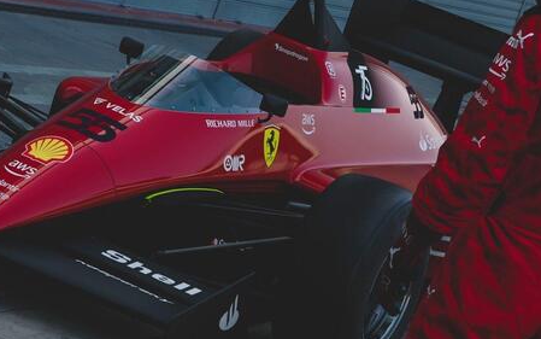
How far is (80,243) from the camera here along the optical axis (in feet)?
16.5

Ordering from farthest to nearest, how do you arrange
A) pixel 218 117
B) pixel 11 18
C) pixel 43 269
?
1. pixel 11 18
2. pixel 218 117
3. pixel 43 269

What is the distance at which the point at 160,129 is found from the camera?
544cm

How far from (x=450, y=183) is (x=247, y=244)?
2.18m

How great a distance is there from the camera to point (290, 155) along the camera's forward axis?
5937 millimetres

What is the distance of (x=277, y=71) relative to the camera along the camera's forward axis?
6464 mm

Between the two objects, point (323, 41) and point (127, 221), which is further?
point (323, 41)

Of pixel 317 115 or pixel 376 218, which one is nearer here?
pixel 376 218

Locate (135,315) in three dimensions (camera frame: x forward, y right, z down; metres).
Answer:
(4.65, -0.45, 0.48)

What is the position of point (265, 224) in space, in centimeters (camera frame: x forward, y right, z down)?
(549, -2, 22)

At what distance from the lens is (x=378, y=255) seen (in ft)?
16.3

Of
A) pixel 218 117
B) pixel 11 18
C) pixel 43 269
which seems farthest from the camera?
pixel 11 18

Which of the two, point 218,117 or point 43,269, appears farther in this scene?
point 218,117

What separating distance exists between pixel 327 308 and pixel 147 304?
640mm

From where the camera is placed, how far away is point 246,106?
577 centimetres

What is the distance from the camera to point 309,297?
194 inches

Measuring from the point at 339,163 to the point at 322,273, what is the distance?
4.48 ft

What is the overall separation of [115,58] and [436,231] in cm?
819

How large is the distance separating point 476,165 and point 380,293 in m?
2.23

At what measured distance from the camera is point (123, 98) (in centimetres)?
558

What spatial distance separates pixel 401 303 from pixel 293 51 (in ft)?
4.82

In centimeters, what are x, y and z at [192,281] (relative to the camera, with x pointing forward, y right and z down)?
(496, -28, 40)

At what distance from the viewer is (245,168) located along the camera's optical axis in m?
5.67
